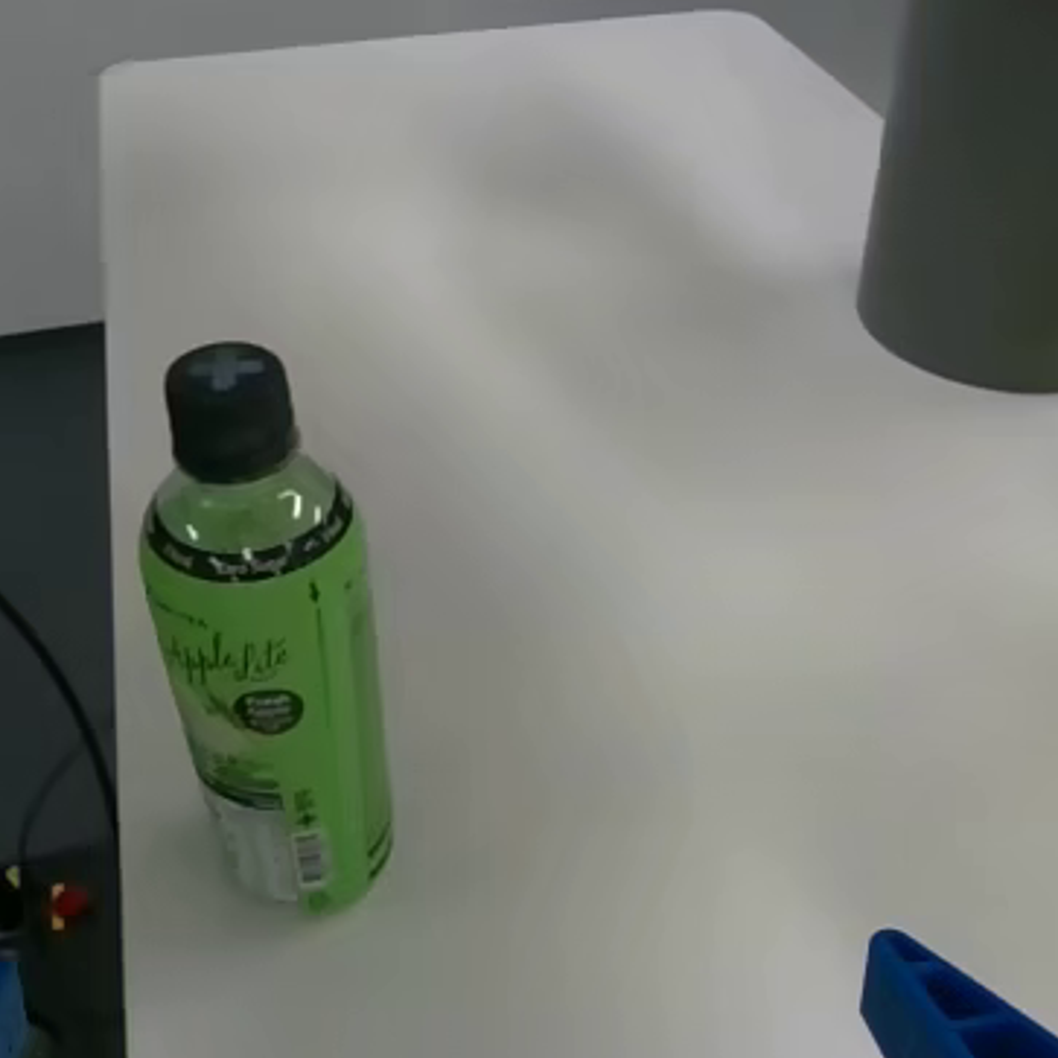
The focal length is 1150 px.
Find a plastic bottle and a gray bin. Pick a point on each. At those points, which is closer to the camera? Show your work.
Plastic bottle: pixel (255, 581), depth ≈ 29.0 cm
Gray bin: pixel (1015, 199), depth ≈ 55.4 cm
Depths: 29.0 < 55.4
Answer: plastic bottle
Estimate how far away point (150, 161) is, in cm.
83.2
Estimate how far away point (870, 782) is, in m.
0.447
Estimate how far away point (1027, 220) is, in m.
0.559
